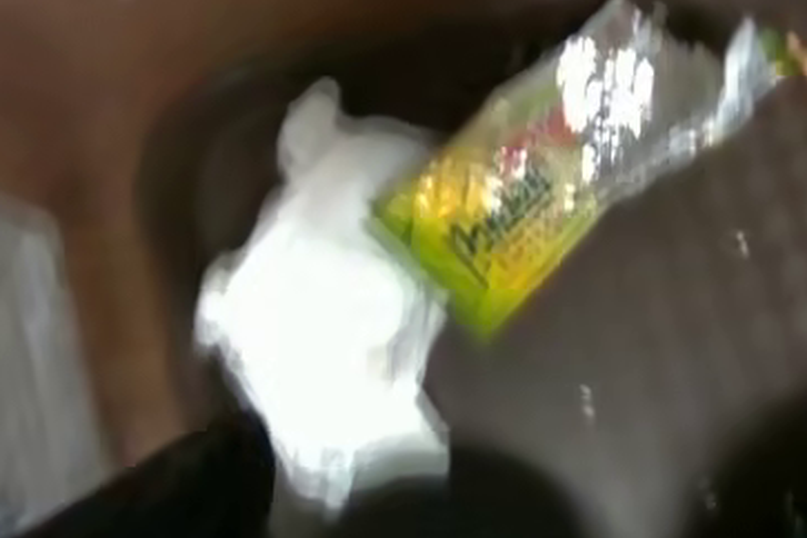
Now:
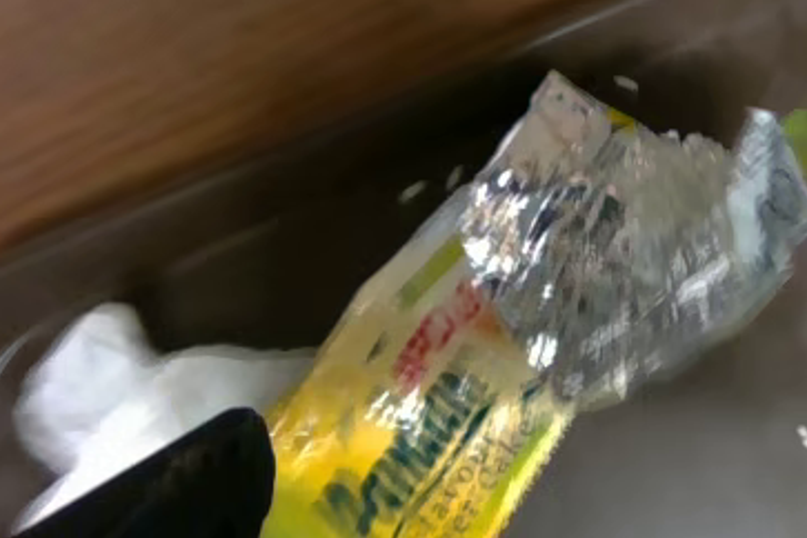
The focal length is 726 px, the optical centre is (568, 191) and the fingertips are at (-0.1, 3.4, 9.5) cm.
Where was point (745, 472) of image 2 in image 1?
[701, 260]
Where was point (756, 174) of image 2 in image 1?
[741, 53]
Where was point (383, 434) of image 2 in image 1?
[488, 201]
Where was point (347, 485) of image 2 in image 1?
[463, 227]
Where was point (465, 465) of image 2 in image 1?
[534, 230]
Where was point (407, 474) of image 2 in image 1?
[500, 228]
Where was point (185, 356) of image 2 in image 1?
[371, 126]
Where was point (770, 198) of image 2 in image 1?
[747, 69]
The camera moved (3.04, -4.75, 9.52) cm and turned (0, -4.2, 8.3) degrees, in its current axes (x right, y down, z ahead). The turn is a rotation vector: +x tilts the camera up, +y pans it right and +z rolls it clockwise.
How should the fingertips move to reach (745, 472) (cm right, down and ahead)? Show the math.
Match in image 1: (701, 260)
Lens distortion: small
With the camera's turn undone = (701, 260) rotated by (0, 4.2, -8.3) degrees = (765, 237)
Disparity in y = 237 - 472 = -235 px
Pixels from centre = 237 - 191 = 46 px
Depth = (focal length × move down - pixels from centre × move ahead) / disparity = (726 × (-4.75) - 46 × 9.52) / (-235) = (-3448.5 - 437.92) / (-235) = -3886.42 / (-235) = 16.5 cm
Right of the camera = (x - centre x) × depth / focal length = (745 - 568) × 16.5 / 726 = 4.0 cm
Down from the camera = (y - centre y) × depth / focal length = (472 - 191) × 16.5 / 726 = 6.4 cm
Offset = (right, down, depth) - fingertips = (4.0, 6.4, 16.5) - (-0.1, 3.4, 9.5) = (4.1, 3.0, 7.0) cm
Would closing now pinch that exact spot? no
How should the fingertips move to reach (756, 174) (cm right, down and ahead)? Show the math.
Match in image 1: (741, 53)
Lens distortion: small
With the camera's turn undone = (741, 53) rotated by (0, 4.2, -8.3) degrees = (776, 22)
Disparity in y = 22 - 174 = -152 px
Pixels from centre = 22 - 191 = -169 px
Depth = (focal length × move down - pixels from centre × move ahead) / disparity = (726 × (-4.75) - (-169) × 9.52) / (-152) = (-3448.5 - (-1608.88)) / (-152) = -1839.62 / (-152) = 12.1 cm
Right of the camera = (x - centre x) × depth / focal length = (756 - 568) × 12.1 / 726 = 3.1 cm
Down from the camera = (y - centre y) × depth / focal length = (174 - 191) × 12.1 / 726 = -0.3 cm
Offset = (right, down, depth) - fingertips = (3.1, -0.3, 12.1) - (-0.1, 3.4, 9.5) = (3.2, -3.7, 2.6) cm
Would closing now pinch that exact spot? no
